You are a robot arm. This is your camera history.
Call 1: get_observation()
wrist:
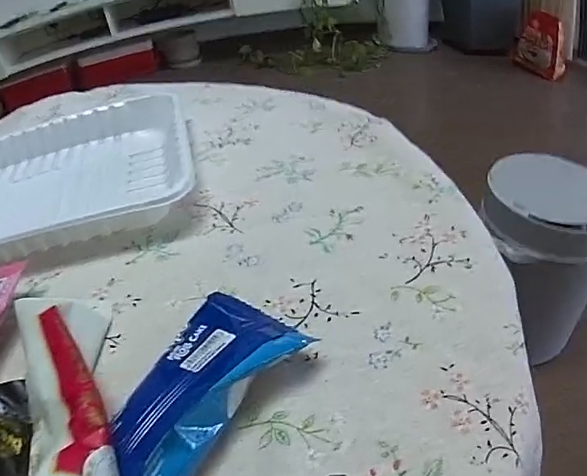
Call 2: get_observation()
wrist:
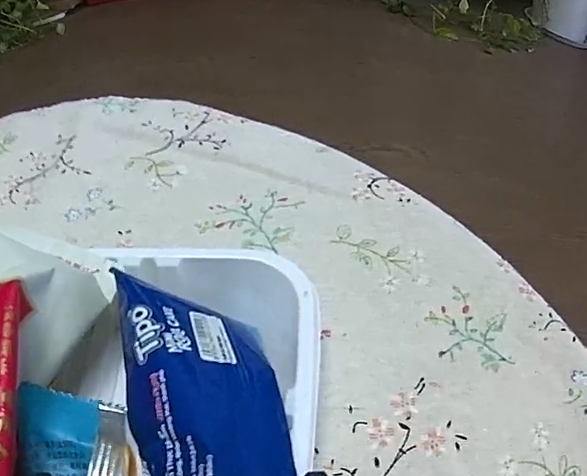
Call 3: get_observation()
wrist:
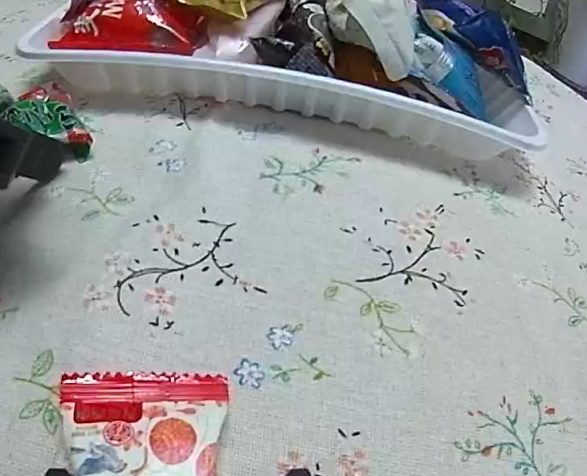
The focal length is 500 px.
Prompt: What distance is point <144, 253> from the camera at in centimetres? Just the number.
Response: 16.1

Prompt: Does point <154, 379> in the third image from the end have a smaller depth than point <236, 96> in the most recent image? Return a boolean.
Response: True

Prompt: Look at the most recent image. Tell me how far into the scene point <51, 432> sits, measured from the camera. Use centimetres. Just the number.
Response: 11.2

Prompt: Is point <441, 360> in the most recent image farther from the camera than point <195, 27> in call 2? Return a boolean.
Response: False

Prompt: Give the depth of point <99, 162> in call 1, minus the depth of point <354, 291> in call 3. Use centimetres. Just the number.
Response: 22.3

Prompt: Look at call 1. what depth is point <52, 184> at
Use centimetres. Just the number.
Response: 36.9

